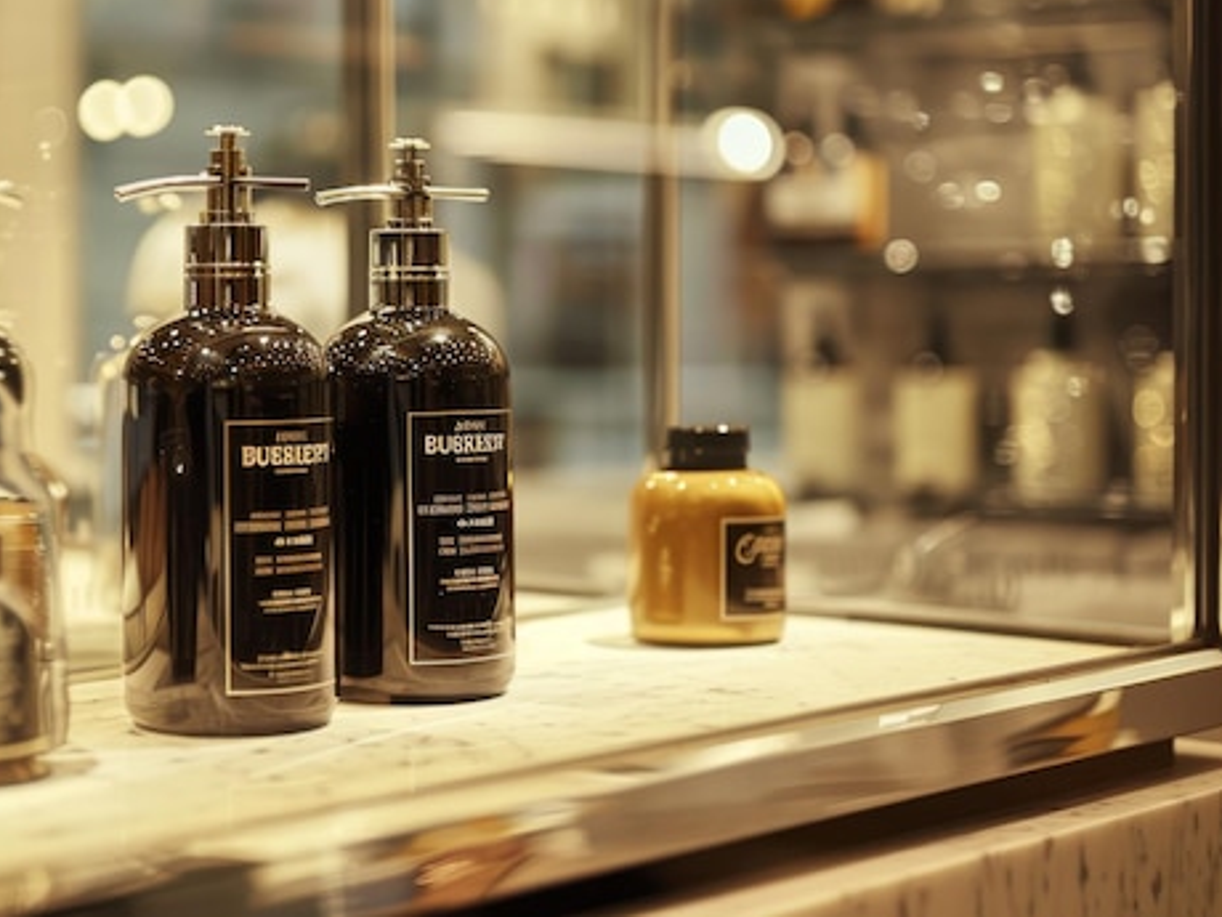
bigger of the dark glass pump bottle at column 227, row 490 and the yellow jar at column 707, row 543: the dark glass pump bottle
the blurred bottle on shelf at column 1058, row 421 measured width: 0.07 m
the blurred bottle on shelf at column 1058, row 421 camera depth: 2.49 m
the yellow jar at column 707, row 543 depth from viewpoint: 1.43 m
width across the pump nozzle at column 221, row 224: 0.06 m
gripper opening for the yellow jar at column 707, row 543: 0.07 m
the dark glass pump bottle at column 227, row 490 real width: 0.07 m
